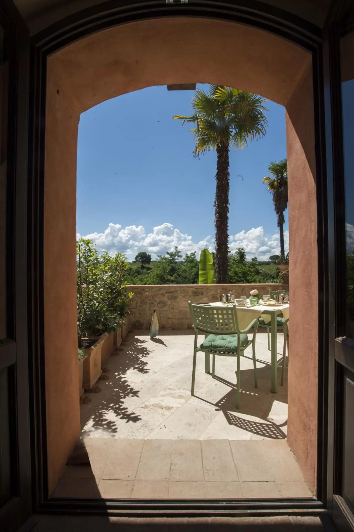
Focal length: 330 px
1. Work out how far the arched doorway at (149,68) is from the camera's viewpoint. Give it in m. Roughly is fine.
1.89 meters
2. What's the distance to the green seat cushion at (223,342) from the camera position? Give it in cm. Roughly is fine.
276 centimeters
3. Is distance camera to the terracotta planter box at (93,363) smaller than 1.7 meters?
no
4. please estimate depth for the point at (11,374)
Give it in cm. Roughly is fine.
141 centimeters
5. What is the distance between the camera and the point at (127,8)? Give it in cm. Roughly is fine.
156 centimeters
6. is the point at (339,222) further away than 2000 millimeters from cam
no
